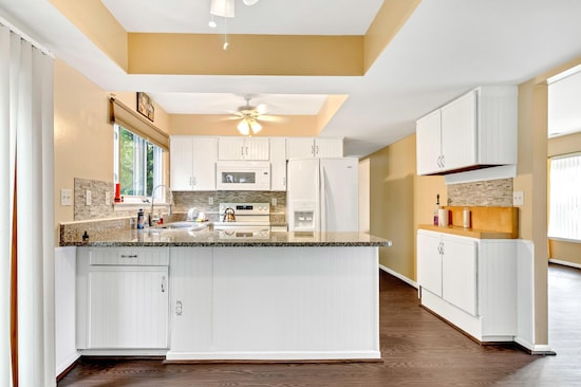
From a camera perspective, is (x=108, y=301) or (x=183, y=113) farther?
(x=183, y=113)

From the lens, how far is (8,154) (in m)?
1.56

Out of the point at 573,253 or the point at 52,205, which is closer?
the point at 52,205

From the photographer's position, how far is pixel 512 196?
9.20ft

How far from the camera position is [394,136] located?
4.78m

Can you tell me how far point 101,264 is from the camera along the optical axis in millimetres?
2242

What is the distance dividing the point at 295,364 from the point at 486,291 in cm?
169

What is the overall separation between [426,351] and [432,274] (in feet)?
3.52

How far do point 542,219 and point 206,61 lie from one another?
2847mm

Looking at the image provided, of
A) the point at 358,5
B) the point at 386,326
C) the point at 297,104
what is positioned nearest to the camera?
the point at 358,5

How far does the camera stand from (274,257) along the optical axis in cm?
231

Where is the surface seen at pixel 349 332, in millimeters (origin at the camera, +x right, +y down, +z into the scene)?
(416, 996, 2323)

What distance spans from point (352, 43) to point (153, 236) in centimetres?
207

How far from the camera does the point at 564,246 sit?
241 inches

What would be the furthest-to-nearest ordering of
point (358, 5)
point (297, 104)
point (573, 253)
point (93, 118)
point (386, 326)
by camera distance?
point (573, 253)
point (297, 104)
point (386, 326)
point (93, 118)
point (358, 5)

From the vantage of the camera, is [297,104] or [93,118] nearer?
[93,118]

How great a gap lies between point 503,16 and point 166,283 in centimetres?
256

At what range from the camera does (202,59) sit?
241 cm

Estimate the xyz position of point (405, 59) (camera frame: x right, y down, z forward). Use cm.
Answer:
(76, -88, 221)

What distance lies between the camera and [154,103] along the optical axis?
4.10 m

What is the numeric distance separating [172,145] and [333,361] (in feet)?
11.8

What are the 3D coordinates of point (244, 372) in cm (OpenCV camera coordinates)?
(-31, 120, 213)

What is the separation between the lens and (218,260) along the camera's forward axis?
228 cm
